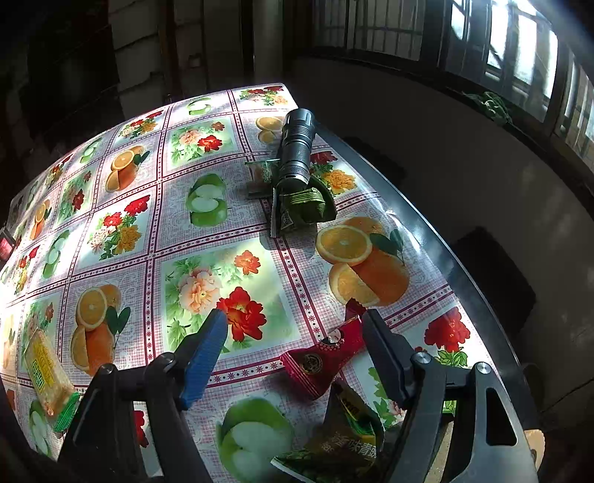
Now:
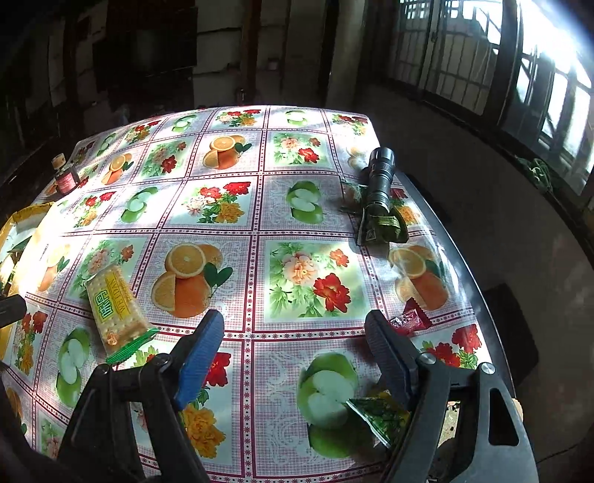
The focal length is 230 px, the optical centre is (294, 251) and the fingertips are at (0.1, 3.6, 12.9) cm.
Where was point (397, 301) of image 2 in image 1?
[336, 304]
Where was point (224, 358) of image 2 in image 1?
[139, 417]
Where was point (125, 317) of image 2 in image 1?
[52, 386]
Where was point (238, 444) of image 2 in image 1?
out of view
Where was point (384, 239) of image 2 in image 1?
[304, 221]
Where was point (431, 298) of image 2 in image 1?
[385, 288]
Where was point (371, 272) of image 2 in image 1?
[293, 272]
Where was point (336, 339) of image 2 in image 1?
[251, 380]
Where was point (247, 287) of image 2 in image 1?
[145, 328]
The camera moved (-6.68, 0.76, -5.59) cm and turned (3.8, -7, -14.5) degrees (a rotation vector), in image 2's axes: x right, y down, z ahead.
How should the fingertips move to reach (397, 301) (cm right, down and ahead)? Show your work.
In image 1: (336, 304)
Lens distortion: too large to triangulate
Estimated depth ≈ 21.1 cm
Right of the camera ≈ 10.4 cm
Down from the camera ≈ 5.1 cm
Offset = (right, down, depth) − fingertips = (10.4, 5.1, 21.1) − (0.1, 3.6, 12.9) = (10.3, 1.5, 8.2) cm
Between the fingers? no
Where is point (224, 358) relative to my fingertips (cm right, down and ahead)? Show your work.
In image 1: (139, 417)
Lens distortion: too large to triangulate
Estimated depth ≈ 16.3 cm
Right of the camera ≈ -5.6 cm
Down from the camera ≈ 8.6 cm
Offset = (right, down, depth) − fingertips = (-5.6, 8.6, 16.3) − (0.1, 3.6, 12.9) = (-5.7, 5.0, 3.4) cm
Between the fingers? no
